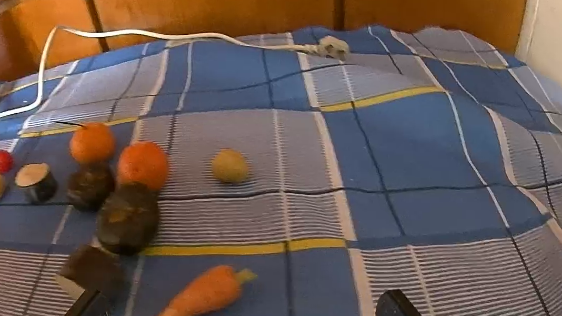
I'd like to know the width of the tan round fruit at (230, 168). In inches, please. 1.0 in
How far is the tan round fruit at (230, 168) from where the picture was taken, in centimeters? 22.5 cm
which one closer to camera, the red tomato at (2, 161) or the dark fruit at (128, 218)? The dark fruit
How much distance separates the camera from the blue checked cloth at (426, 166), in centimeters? 22.9 cm
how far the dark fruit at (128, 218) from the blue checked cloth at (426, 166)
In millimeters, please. 224 mm
